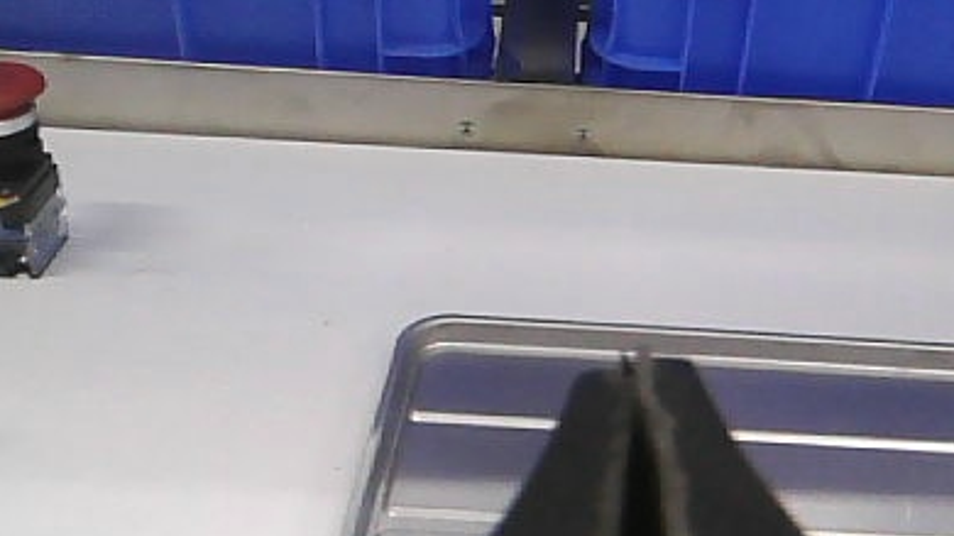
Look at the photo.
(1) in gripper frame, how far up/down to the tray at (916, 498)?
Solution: 6.9 in down
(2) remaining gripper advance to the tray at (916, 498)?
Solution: 8.8 in
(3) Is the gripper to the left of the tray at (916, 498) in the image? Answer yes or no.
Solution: yes
